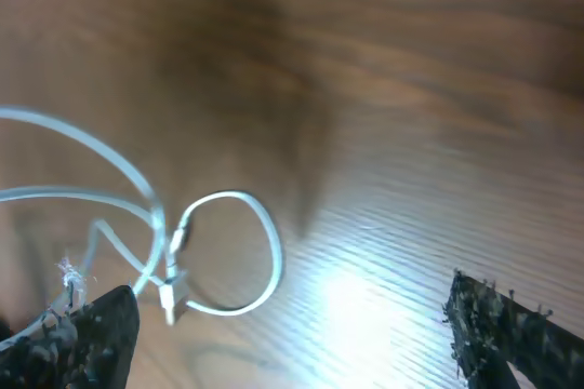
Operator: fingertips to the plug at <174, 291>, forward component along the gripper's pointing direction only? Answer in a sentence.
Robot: The approach-axis offset between the TCP and the plug at <174, 291> is 15.4 centimeters.
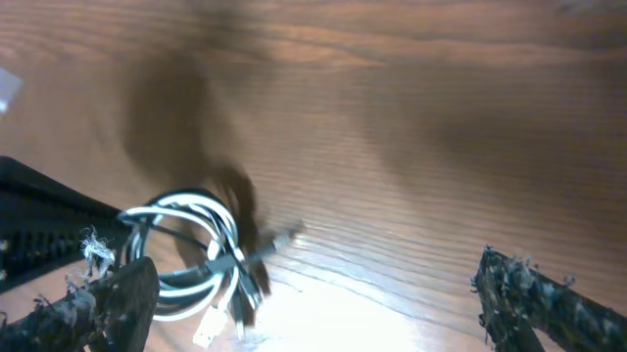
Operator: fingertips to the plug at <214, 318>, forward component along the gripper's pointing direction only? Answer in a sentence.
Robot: The approach-axis offset between the TCP and the plug at <214, 318> is 10.3 centimeters.
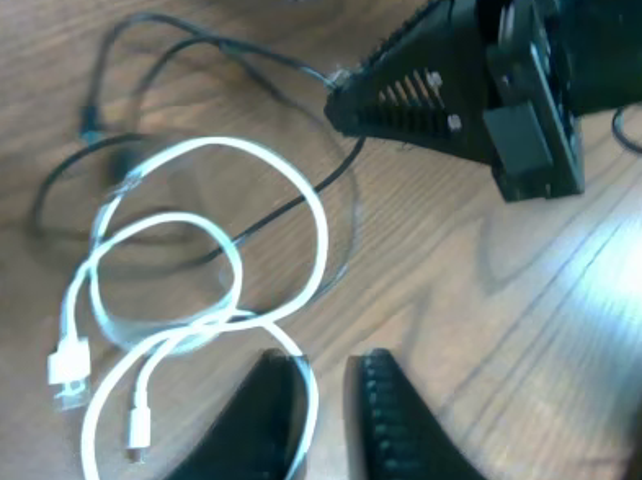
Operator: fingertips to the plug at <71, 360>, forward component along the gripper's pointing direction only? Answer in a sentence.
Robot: The approach-axis offset between the TCP and the plug at <71, 360> is 11.8 centimeters.
